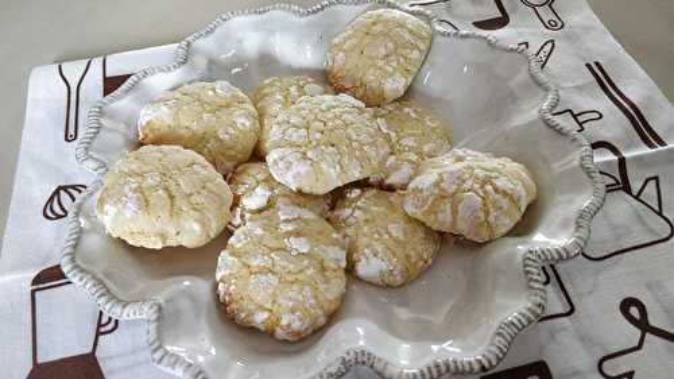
The depth at the stack of cookies is 42 centimeters.
A straight line from the surface at <138, 163> to the crinkle cookie at <282, 273> would be 9 centimeters long.
From the lens, the surface at <126, 236> is about 41 centimeters away.
The 3D distance between the surface at <126, 236> and the stack of cookies at <310, 180> comes to 9 centimeters.
The estimated depth of the crinkle cookie at <282, 273> from the camera is 40 centimeters.
